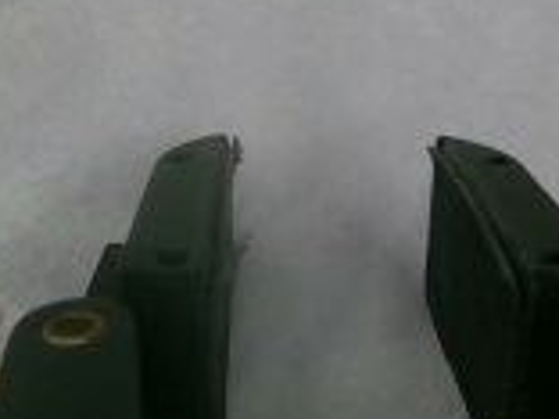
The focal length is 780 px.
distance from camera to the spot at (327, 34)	6.3 in
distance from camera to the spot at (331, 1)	6.4 in
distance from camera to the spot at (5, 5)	5.1 in
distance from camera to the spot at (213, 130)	5.5 in
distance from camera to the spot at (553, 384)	3.0 in
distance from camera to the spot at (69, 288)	4.4 in
